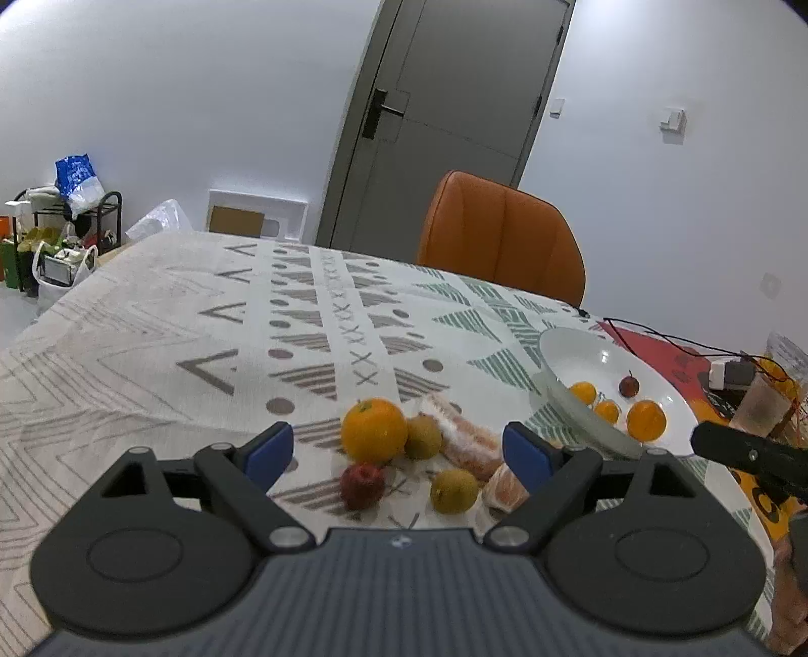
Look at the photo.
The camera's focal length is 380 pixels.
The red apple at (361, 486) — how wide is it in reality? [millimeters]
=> 23 millimetres.
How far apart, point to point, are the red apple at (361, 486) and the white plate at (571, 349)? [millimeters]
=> 306 millimetres.
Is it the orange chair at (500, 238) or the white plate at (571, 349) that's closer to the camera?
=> The white plate.
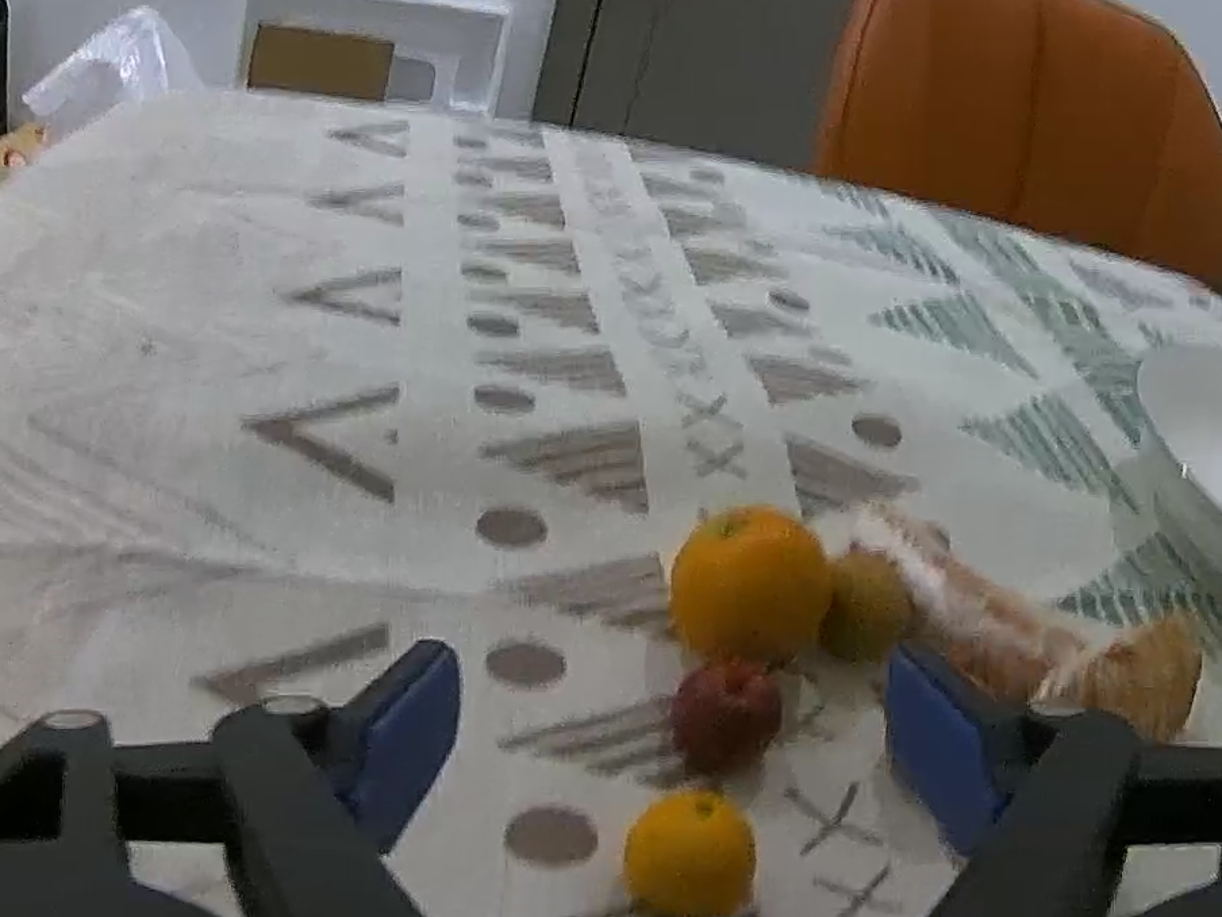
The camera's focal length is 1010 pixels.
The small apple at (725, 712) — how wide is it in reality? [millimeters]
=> 24 millimetres.
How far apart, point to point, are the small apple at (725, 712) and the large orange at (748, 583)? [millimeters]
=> 33 millimetres.
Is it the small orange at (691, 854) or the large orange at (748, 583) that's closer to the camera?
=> The small orange.
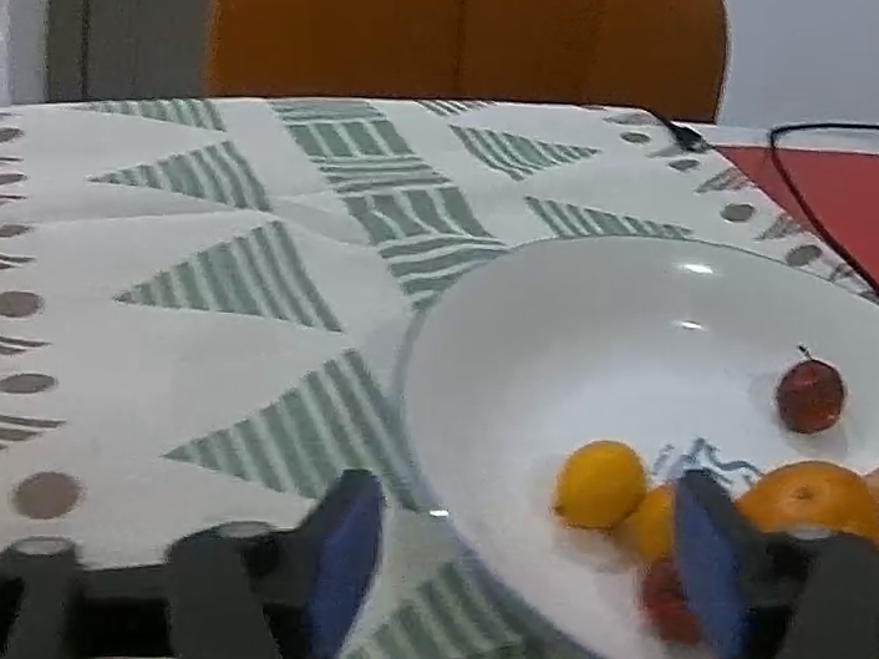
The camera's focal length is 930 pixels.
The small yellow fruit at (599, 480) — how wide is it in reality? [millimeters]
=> 28 millimetres.
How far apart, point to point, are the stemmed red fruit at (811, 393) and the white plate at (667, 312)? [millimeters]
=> 59 millimetres.
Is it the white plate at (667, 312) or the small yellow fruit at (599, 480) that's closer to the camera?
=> The small yellow fruit.
